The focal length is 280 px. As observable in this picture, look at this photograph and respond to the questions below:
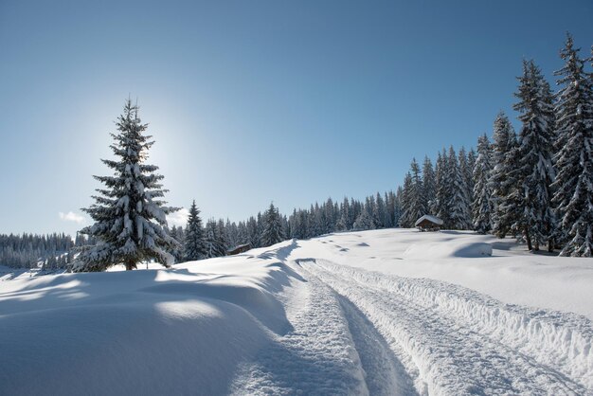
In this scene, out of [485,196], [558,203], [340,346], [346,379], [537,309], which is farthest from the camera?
[485,196]

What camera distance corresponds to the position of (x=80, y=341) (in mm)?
3188

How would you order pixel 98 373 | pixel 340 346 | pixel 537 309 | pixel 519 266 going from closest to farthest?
1. pixel 98 373
2. pixel 340 346
3. pixel 537 309
4. pixel 519 266

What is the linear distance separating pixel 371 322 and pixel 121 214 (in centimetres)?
1593

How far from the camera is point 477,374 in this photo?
486cm

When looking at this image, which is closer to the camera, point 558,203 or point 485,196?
point 558,203

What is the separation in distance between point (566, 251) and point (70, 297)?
2688cm

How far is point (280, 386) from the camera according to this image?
397 centimetres

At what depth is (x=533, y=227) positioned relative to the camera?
23.1 m

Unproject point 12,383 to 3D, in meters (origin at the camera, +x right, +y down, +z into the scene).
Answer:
(-2.50, 1.63, 2.43)

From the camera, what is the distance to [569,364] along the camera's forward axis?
5.14 m

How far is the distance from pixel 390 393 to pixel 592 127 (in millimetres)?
24466

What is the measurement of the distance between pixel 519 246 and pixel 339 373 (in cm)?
3128

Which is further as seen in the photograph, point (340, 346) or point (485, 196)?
point (485, 196)

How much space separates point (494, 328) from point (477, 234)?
39299 mm

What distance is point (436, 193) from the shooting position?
56.5 meters

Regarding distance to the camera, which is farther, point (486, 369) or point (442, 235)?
point (442, 235)

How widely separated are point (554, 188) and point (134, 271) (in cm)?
3054

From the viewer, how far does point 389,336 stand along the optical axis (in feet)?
22.7

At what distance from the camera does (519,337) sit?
6371mm

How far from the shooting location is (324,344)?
5676 mm

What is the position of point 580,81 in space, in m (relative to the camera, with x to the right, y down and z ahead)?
(19.71, -8.13, 19.16)

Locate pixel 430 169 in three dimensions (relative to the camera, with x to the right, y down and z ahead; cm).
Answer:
(3126, -674, 6431)
